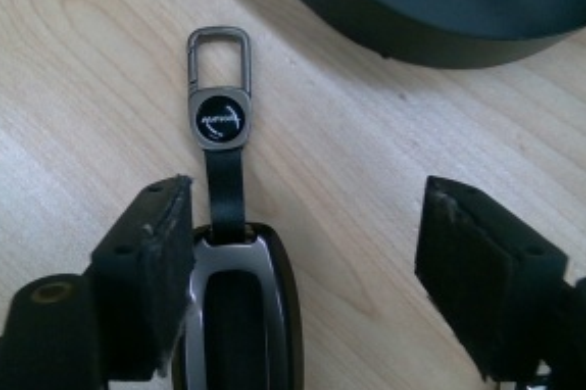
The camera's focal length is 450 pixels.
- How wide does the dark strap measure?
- Somewhere near 0.010 metres.
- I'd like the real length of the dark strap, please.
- It's 0.030 metres long.
